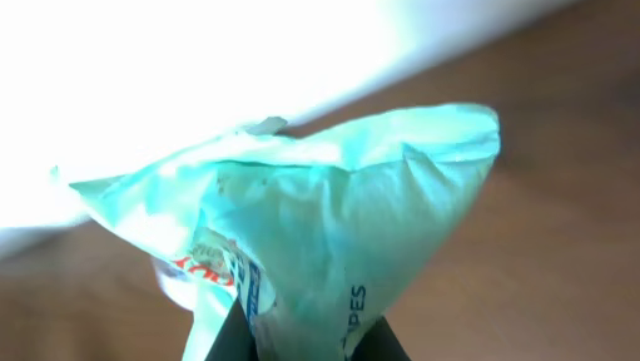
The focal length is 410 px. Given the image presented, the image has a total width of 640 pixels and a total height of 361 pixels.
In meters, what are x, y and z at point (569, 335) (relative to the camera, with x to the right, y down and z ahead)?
(0.141, 0.088, 0.241)

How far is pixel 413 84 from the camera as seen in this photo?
337 millimetres

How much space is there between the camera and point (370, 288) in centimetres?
7.1

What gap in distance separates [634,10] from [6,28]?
0.414 m

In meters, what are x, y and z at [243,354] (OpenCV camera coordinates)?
(-0.013, 0.029, 0.067)

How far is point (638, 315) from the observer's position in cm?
22.8

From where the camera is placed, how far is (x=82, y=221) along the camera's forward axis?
0.581 metres

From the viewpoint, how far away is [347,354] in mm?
69

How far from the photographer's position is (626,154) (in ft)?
0.812

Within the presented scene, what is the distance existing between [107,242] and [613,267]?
21.03 inches

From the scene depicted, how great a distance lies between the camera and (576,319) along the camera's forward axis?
24.1 cm

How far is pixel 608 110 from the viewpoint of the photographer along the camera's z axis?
25.8cm

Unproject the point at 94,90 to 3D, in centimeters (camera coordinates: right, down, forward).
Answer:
(-19.6, -7.8, 33.7)

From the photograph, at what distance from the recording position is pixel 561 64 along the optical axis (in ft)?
0.916

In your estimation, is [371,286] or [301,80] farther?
[301,80]

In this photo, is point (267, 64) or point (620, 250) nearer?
point (620, 250)

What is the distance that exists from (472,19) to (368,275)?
0.941 ft

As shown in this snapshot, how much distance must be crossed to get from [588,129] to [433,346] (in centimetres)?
16.9

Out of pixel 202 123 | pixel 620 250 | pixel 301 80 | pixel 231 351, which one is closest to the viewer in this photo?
pixel 231 351

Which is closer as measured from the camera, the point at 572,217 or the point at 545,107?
the point at 572,217

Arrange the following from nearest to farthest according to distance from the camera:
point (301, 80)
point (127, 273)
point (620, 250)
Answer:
1. point (620, 250)
2. point (301, 80)
3. point (127, 273)

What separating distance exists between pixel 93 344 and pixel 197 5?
43.5 centimetres

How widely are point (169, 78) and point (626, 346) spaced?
13.90 inches
